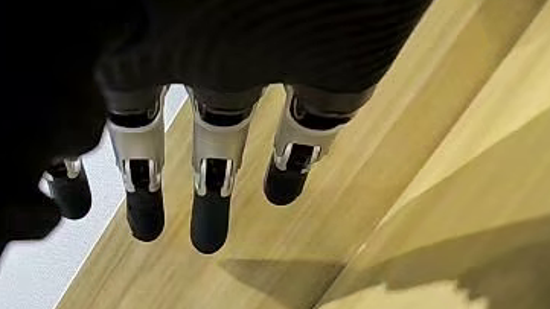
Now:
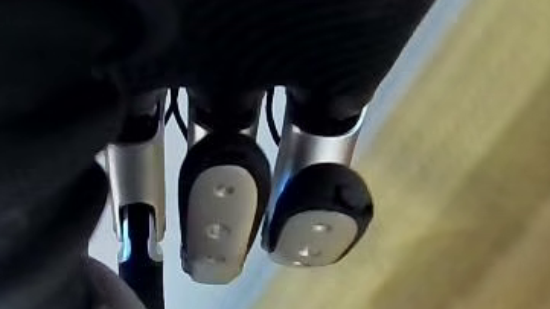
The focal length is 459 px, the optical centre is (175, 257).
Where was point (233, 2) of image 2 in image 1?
on the gripper
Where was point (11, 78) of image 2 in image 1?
on the gripper
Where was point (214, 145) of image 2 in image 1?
moved
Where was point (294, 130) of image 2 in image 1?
on the gripper
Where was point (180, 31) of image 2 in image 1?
on the gripper
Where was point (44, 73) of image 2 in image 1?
on the gripper
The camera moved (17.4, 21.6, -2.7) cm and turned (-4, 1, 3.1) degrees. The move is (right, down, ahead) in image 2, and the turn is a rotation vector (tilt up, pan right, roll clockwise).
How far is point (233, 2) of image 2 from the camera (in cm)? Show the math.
Same point in image 1: it moves with the camera, so can't triangulate
Depth ~ 5.6 cm
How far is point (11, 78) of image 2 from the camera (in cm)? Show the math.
Same point in image 1: it moves with the camera, so can't triangulate
Depth ~ 4.3 cm
